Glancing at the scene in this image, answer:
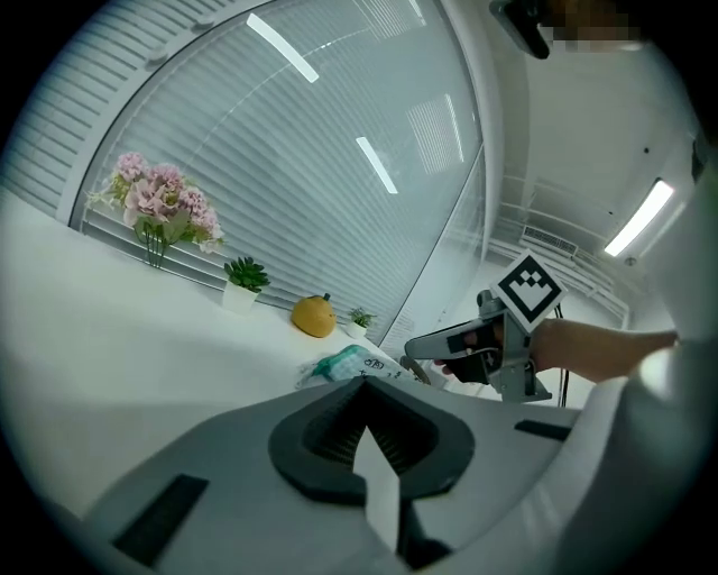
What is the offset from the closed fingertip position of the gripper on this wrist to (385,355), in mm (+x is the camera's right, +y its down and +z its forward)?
(68, 151, 389)

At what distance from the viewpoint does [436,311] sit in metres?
1.535

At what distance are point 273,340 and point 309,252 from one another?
9.46 inches

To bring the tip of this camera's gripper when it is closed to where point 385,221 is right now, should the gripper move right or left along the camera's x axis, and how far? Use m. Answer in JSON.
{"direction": "right", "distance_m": 0.077}

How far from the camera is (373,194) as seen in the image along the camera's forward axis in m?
0.468

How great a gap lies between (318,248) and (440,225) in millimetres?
748

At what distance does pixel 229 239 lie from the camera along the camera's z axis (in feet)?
0.881

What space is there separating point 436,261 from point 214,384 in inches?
43.97

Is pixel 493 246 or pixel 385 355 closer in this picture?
pixel 385 355

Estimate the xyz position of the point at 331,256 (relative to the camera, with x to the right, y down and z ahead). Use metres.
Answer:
(-0.081, -0.091, 0.463)

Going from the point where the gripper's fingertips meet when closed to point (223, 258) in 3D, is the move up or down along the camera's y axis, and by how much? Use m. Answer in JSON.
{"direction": "up", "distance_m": 0.112}

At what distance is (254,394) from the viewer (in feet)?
0.432

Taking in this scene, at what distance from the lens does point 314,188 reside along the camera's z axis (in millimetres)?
345

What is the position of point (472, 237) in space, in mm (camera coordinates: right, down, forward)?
(1175, -543, 1548)

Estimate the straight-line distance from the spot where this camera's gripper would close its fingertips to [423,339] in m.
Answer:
0.113

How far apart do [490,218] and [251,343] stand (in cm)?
276.4

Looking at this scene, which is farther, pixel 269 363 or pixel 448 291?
pixel 448 291

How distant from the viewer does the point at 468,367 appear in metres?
0.189

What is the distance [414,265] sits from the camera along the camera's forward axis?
82.8 centimetres

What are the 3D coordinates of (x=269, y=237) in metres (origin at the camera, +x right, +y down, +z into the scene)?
(-0.191, -0.109, 0.325)

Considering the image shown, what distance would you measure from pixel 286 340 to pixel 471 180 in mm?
1462

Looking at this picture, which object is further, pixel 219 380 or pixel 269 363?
pixel 269 363

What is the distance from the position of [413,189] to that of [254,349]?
0.697 m

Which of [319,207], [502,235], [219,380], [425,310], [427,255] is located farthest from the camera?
[502,235]

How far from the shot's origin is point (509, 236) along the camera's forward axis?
2325 millimetres

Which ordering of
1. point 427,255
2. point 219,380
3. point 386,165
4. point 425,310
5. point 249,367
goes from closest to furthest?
point 219,380
point 249,367
point 386,165
point 427,255
point 425,310

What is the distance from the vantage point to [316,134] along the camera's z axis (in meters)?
0.286
